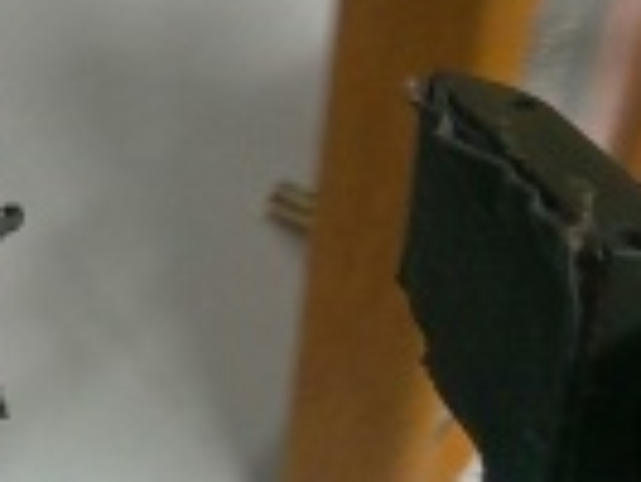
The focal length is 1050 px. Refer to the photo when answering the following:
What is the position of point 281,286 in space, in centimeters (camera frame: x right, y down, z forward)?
(-0.9, 0.9, 22.2)

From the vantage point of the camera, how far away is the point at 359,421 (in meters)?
0.169

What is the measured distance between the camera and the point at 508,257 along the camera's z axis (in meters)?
0.089

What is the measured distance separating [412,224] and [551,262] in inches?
0.90

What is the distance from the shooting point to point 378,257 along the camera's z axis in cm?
14.5

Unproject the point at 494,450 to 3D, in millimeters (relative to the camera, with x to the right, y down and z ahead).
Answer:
(13, 17, 93)

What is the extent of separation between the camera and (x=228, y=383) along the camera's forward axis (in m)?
0.204

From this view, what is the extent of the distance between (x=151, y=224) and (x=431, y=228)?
4.81 inches

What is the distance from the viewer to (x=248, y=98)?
0.248 meters

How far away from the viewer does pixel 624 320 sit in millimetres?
81

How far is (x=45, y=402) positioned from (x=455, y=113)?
0.367ft

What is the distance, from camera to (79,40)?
0.231 meters

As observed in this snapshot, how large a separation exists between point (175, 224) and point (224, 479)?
0.053 meters

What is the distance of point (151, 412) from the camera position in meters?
0.192

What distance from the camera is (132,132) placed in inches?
8.84

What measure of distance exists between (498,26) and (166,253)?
4.16 inches

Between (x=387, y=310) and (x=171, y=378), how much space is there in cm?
6.3

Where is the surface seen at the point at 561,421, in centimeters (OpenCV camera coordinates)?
(1.7, 1.3, 8.3)
